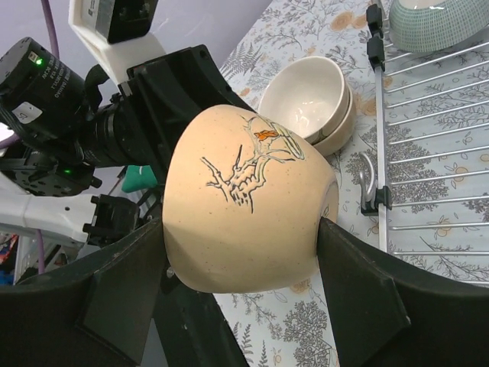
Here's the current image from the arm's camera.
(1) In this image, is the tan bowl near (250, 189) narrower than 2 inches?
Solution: no
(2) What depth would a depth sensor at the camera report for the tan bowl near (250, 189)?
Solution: The camera is 5.1 inches from the tan bowl near (250, 189).
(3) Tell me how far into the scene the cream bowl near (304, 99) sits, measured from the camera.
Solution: I'd say 16.3 inches.
